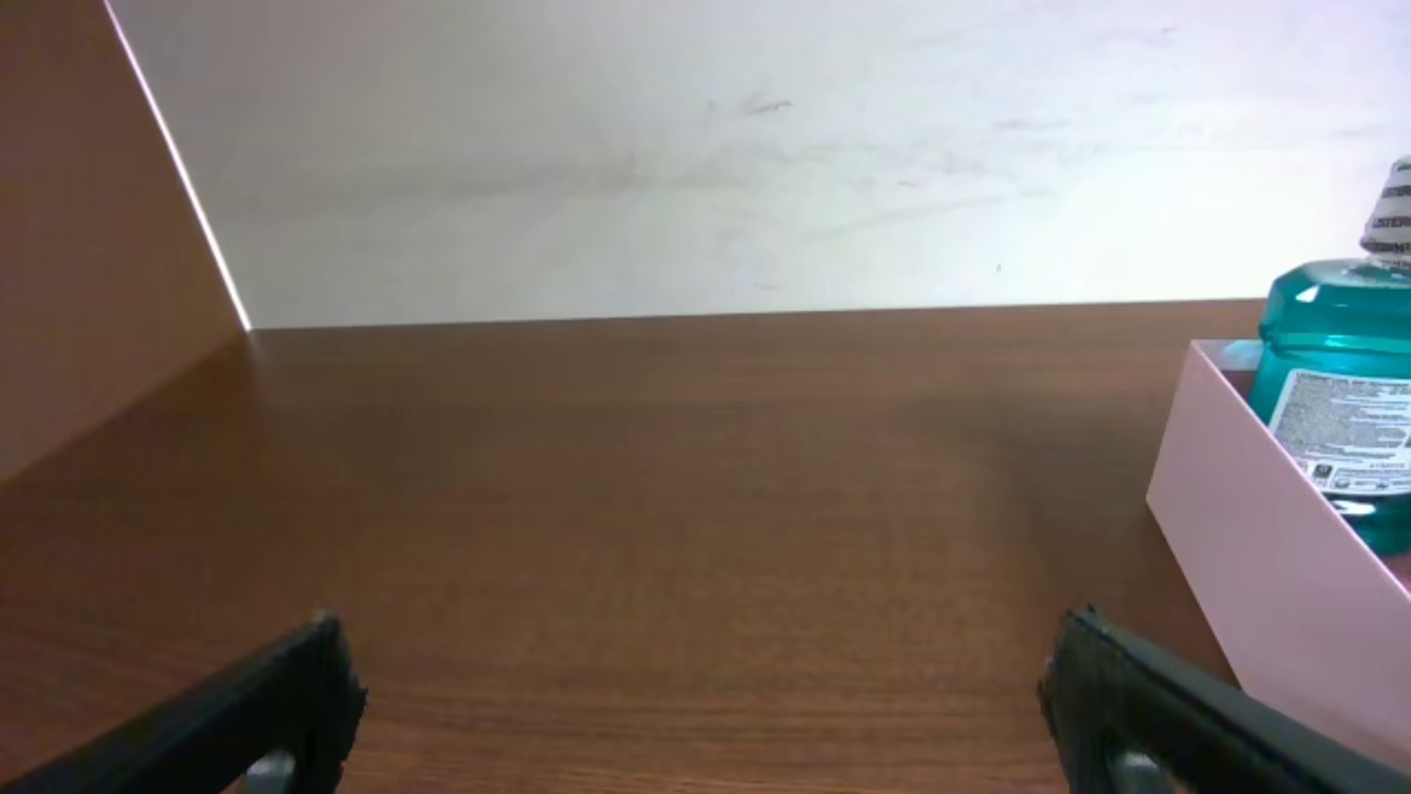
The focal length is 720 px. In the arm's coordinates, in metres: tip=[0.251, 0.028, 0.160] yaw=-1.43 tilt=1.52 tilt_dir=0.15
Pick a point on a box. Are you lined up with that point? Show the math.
Box: pixel (1306, 603)
Going straight down, the gripper lands: below the image
Gap right in the image ≈ 0.190 m
Gap up in the image ≈ 0.106 m
Image right, in the arm's axes = (cos(yaw), sin(yaw)) = (cos(-1.43), sin(-1.43)) = (0.140, -0.990)
Image up, in the arm's axes = (-sin(yaw), cos(yaw)) = (0.990, 0.140)
Move = gap right * image right + gap up * image up = 0.190 * (0.140, -0.990) + 0.106 * (0.990, 0.140) = (0.132, -0.173) m
Goal = tip + move = (0.251, 0.028) + (0.132, -0.173) = (0.383, -0.145) m
Distance to move = sqrt(0.132^2 + (-0.173)^2) = 0.218 m
Lined up (within 0.02 m)? 0.218 >= 0.02, so no
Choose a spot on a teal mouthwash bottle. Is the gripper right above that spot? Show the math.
Teal mouthwash bottle: pixel (1330, 398)
Going straight down, the gripper lands: below the image
Gap right in the image ≈ 0.245 m
Gap up in the image ≈ 0.184 m
Image right, in the arm's axes = (cos(yaw), sin(yaw)) = (cos(-1.43), sin(-1.43)) = (0.140, -0.990)
Image up, in the arm's axes = (-sin(yaw), cos(yaw)) = (0.990, 0.140)
Move = gap right * image right + gap up * image up = 0.245 * (0.140, -0.990) + 0.184 * (0.990, 0.140) = (0.216, -0.217) m
Goal = tip + move = (0.251, 0.028) + (0.216, -0.217) = (0.467, -0.189) m
Distance to move = sqrt(0.216^2 + (-0.217)^2) = 0.306 m
Lined up (within 0.02 m)? 0.306 >= 0.02, so no
